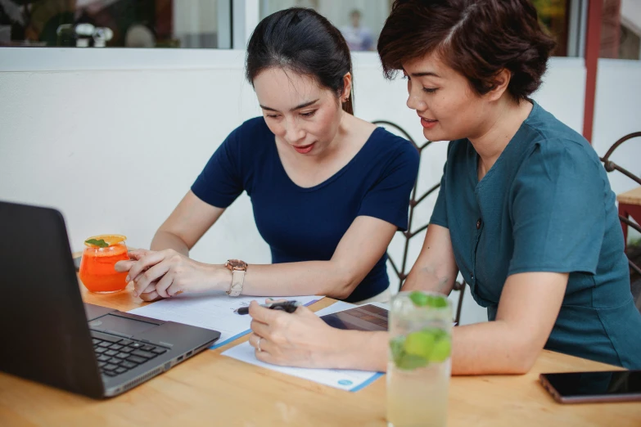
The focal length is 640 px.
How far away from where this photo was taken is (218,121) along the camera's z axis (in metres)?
2.13

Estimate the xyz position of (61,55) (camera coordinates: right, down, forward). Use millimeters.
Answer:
(-696, -426, 1733)

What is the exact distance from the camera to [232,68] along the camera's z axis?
2.13 meters

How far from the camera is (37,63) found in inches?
66.3

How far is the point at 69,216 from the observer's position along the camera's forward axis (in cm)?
175

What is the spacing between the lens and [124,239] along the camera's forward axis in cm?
140

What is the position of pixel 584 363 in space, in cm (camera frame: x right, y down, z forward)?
(41, 23, 99)

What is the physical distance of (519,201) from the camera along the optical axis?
1066mm

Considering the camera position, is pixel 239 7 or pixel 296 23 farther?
pixel 239 7

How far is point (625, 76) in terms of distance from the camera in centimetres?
451

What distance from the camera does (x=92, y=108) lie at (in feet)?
5.82

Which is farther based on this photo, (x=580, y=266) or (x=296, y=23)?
(x=296, y=23)

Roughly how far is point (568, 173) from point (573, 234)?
0.34 ft

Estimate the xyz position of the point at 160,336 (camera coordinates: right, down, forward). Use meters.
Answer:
(-0.27, 0.20, 1.06)

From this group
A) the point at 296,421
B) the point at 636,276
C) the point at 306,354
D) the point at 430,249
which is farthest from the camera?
the point at 636,276

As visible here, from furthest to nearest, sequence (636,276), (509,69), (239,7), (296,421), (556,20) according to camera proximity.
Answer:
(556,20)
(239,7)
(636,276)
(509,69)
(296,421)

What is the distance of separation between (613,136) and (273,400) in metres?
4.30

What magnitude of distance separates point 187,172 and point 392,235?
2.63 feet

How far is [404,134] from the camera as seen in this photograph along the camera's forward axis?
2664mm

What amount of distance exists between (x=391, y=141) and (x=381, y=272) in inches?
14.4

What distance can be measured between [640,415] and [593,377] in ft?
0.31

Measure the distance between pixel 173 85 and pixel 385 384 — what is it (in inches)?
53.2
